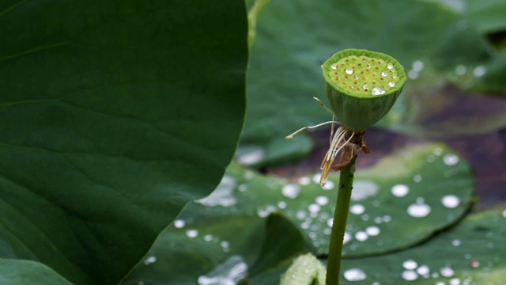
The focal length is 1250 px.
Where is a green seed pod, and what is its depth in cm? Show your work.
Location: (362, 86)
Edges: (338, 119), (384, 54)
Size in the image = sqrt((384 - 338)^2 + (119 - 54)^2) = 80 px
Physical size: about 6.7 cm
Depth = focal length * physical size / size in the image = 1250 * 6.7 / 80 = 104.7 cm
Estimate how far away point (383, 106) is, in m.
1.043
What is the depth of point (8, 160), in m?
1.157
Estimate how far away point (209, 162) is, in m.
1.198
